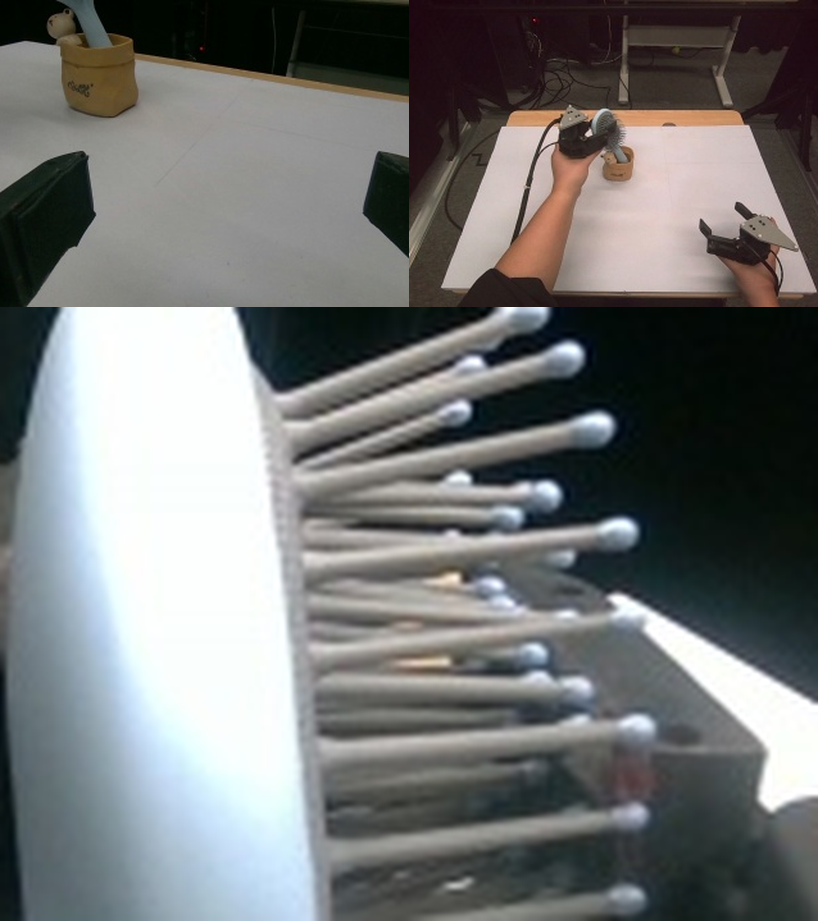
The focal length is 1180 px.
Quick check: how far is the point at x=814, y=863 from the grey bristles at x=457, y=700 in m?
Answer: About 0.029 metres.
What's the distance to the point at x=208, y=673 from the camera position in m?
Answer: About 0.072 metres.
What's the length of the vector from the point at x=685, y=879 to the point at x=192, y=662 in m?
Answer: About 0.043 metres.
